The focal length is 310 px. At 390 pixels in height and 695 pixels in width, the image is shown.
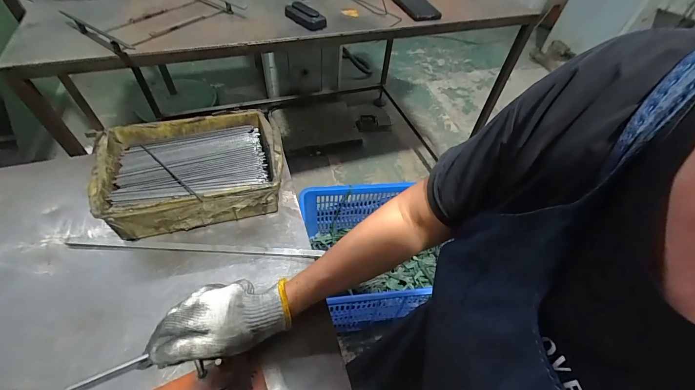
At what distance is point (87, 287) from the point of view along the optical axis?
1.346ft

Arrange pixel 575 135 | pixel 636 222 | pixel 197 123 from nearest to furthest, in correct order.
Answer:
pixel 636 222 < pixel 575 135 < pixel 197 123

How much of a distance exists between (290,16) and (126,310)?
68.4 centimetres

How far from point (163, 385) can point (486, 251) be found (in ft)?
1.202

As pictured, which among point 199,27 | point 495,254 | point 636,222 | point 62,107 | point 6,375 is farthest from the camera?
point 62,107

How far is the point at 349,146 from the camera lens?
1584 mm

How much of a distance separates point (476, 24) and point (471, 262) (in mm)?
794

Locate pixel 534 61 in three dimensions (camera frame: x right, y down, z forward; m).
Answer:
(1.235, -0.881, 2.067)

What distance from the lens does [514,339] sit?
0.229 m

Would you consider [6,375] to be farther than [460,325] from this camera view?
Yes

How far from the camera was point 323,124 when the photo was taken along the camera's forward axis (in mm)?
1725

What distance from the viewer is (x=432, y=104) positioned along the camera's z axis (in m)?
1.865

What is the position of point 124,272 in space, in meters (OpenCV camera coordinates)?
(-0.304, 0.106, 0.427)

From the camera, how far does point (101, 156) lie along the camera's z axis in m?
0.457

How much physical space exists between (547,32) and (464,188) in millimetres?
2307

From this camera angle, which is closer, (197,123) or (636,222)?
(636,222)

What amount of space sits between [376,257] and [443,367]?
0.458 ft

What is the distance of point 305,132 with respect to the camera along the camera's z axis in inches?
66.14

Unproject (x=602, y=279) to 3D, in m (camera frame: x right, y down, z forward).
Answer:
(0.148, 0.049, 0.182)

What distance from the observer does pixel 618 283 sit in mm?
175

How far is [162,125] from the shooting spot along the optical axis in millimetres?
510

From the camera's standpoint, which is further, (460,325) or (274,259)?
(274,259)
